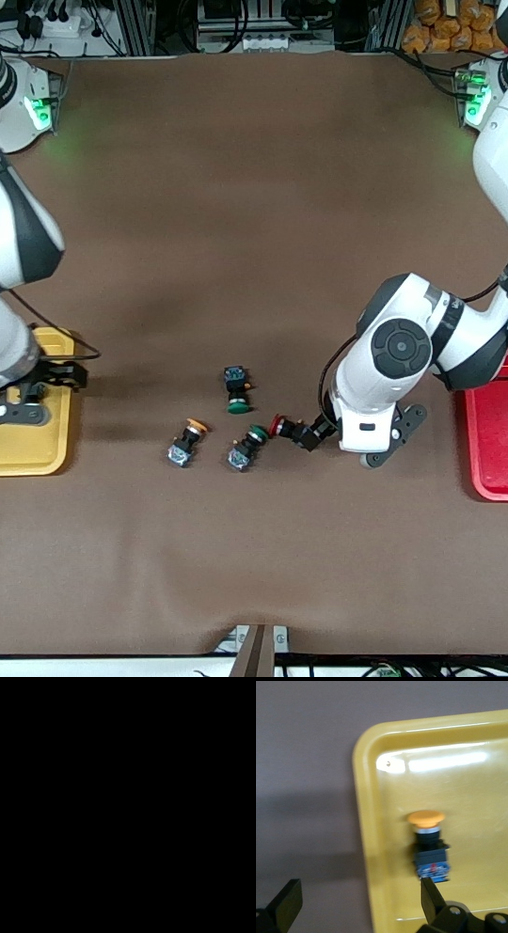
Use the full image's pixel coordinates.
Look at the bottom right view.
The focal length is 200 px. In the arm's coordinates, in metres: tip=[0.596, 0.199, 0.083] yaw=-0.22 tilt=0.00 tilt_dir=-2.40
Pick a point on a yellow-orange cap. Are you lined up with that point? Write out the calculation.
Yellow-orange cap: pixel (426, 819)
Spot straight below the gripper: (364, 856)
Offset right in the picture: about 0.068 m
Offset up in the picture: about 0.041 m
Picture right, in the arm's axes = (cos(yaw), sin(yaw)) = (cos(-0.22), sin(-0.22)) = (0.976, -0.218)
Picture up, in the arm's axes = (-sin(yaw), cos(yaw)) = (0.218, 0.976)
Move = offset right * picture right + offset up * picture up = 0.068 * (0.976, -0.218) + 0.041 * (0.218, 0.976) = (0.075, 0.025) m
Target = tip + move = (0.596, 0.199) + (0.075, 0.025) = (0.671, 0.224) m
Length of the move = sqrt(0.075^2 + 0.025^2) = 0.079 m
Lined up (within 0.02 m)? 0.079 >= 0.02, so no
